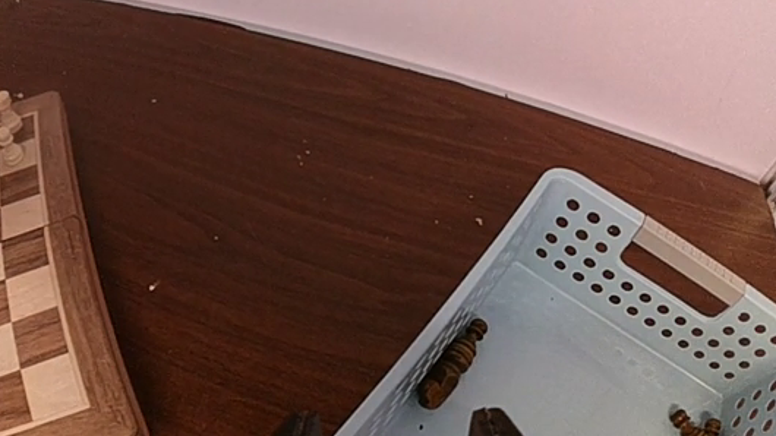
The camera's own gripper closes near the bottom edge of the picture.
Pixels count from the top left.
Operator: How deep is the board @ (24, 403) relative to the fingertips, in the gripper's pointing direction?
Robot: Roughly 5.8cm ahead of the tips.
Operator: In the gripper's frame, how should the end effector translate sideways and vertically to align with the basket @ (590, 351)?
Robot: It's 12.8cm right and 13.5cm down.
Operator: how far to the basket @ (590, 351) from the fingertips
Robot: Looks like 24.0cm.
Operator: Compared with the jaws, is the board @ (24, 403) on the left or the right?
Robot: For the board @ (24, 403), it's left.
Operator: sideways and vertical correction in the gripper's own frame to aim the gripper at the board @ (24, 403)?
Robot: Move the gripper 18.4cm left and 9.5cm down.
